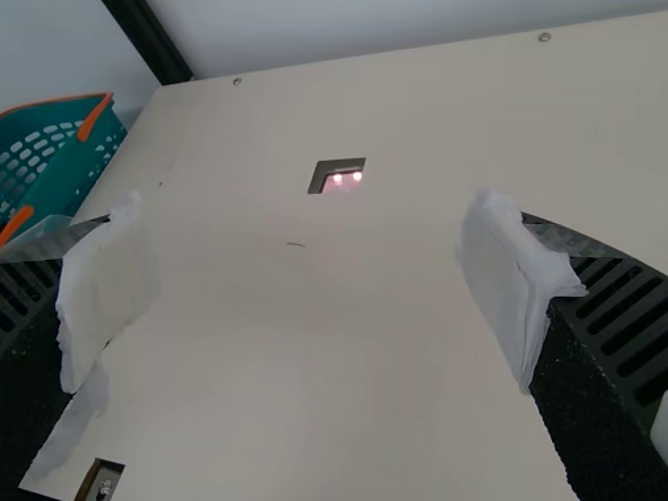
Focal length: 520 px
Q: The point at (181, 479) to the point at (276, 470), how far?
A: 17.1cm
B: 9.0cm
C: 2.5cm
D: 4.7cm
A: B
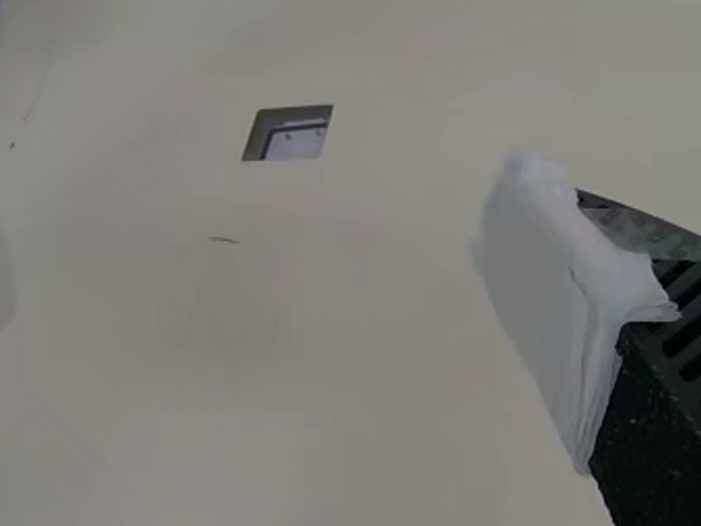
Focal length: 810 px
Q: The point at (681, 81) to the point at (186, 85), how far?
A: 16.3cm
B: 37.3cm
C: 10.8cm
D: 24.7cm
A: B
